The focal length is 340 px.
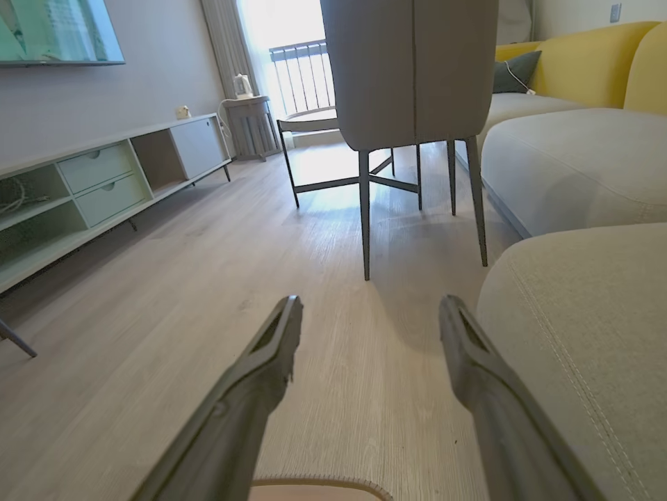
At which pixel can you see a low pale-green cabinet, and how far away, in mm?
[96, 181], 1730 mm

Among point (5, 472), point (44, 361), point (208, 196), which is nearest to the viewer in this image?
point (5, 472)

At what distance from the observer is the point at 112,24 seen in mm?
2297

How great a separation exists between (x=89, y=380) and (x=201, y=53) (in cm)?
329.9

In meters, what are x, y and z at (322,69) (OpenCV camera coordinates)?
(-0.119, -1.951, 3.705)

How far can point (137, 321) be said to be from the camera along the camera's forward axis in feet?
4.034

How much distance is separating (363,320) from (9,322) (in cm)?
145.5

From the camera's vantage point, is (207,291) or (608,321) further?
(207,291)

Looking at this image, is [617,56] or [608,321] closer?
[608,321]

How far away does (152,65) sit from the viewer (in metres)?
2.697

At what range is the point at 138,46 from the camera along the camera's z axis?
258.2 centimetres

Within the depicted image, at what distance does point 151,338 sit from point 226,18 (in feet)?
11.153

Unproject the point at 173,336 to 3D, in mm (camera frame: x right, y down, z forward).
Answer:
(-488, 264, 1100)

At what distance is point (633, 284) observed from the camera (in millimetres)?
320

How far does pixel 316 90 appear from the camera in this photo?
381.0 cm

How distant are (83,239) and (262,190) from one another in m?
1.167

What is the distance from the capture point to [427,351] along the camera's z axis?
2.610ft

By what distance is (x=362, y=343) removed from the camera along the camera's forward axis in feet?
2.874
